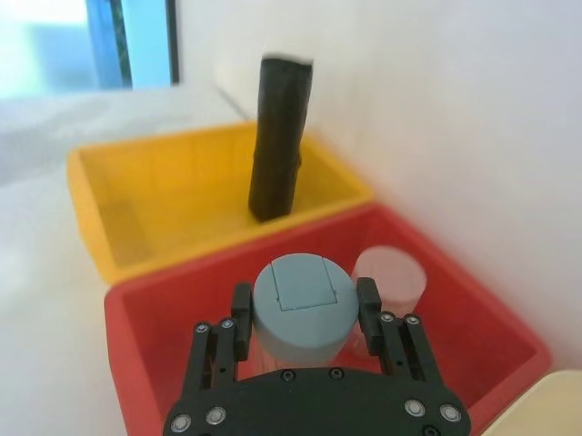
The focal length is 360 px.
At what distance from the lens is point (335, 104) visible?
0.389 m

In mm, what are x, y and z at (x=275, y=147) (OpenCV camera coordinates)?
(-16, -64, 325)

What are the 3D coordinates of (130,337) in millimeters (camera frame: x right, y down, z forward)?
(-93, 68, 203)

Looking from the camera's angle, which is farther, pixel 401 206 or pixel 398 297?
pixel 401 206

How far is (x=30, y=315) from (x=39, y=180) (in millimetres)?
186

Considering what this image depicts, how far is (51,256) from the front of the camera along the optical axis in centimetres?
32.3

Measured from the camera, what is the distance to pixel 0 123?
0.473m

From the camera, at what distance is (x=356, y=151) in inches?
14.89

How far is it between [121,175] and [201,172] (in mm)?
85

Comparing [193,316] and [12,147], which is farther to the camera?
[12,147]

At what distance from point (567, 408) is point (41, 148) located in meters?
0.567

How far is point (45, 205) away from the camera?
36.9cm

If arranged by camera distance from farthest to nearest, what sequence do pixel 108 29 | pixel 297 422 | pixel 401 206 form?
1. pixel 108 29
2. pixel 401 206
3. pixel 297 422

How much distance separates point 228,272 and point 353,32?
0.833ft

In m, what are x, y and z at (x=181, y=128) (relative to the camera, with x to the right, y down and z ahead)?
(-0.164, -0.132, 0.526)

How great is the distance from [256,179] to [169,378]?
192mm

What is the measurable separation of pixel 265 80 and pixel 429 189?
168mm

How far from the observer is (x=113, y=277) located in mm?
234

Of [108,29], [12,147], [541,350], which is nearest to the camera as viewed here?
[541,350]

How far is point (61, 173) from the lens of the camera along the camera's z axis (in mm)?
413

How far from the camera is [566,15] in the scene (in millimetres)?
199

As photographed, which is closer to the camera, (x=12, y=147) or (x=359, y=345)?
(x=359, y=345)

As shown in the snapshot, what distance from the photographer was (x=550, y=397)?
209mm
